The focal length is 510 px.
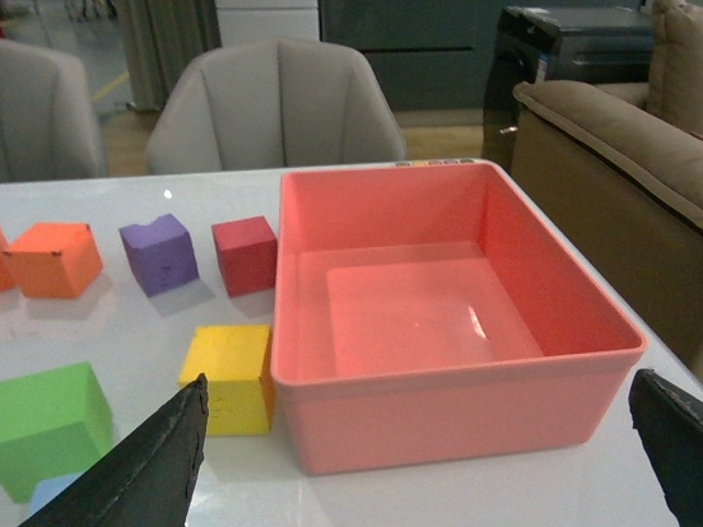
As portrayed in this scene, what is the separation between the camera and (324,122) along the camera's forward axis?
1.028m

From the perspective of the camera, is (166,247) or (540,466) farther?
(166,247)

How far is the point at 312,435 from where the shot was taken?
0.335 meters

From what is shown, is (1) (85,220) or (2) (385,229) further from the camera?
(1) (85,220)

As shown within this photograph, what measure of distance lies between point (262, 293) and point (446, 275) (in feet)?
0.681

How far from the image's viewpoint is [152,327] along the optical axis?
20.25 inches

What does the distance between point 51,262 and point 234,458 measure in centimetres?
30.3

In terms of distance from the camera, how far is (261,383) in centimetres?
36.6

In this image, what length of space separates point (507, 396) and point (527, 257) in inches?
8.02

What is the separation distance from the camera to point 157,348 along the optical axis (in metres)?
0.489

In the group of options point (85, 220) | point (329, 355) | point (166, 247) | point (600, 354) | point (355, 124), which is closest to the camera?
point (600, 354)

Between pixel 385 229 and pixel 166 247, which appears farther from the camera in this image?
pixel 385 229

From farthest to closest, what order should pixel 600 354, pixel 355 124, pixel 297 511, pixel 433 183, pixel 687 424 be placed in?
pixel 355 124 → pixel 433 183 → pixel 297 511 → pixel 600 354 → pixel 687 424

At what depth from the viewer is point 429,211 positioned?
0.613 meters

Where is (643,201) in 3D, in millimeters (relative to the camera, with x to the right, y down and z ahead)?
(661, -140, 1136)

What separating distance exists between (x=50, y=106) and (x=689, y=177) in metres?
1.255

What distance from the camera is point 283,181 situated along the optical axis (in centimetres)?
54.6

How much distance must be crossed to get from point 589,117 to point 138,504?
1.532 meters

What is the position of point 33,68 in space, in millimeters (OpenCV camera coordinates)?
(-590, -363, 945)

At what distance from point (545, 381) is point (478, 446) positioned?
7.7cm

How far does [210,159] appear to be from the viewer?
101.2 centimetres

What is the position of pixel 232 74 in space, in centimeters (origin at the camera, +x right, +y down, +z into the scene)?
(-23.5, -37.3, 100.7)

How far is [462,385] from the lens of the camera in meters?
0.321
